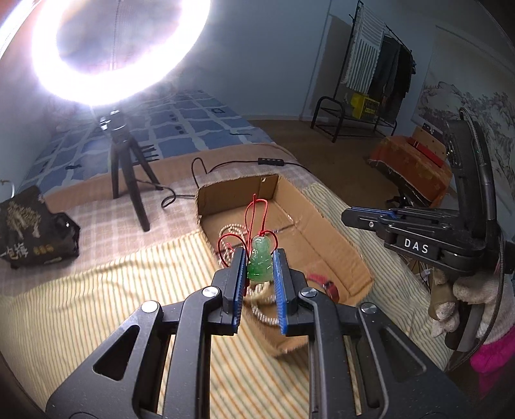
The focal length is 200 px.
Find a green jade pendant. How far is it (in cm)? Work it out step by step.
Position in the image: (260, 271)
Edges: (259, 236), (259, 282)
Span in the image = 282 - 236 = 46 px
Actual span: about 3.0 cm
Depth = focal length * actual span / span in the image = 200 * 3.0 / 46 = 13.0 cm
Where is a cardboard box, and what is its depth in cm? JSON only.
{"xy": [313, 246], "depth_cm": 32.7}
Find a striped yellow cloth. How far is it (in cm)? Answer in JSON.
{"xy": [396, 291], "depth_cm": 27.4}
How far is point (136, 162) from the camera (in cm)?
47.2
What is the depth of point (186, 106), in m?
0.902
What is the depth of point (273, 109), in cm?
183.6
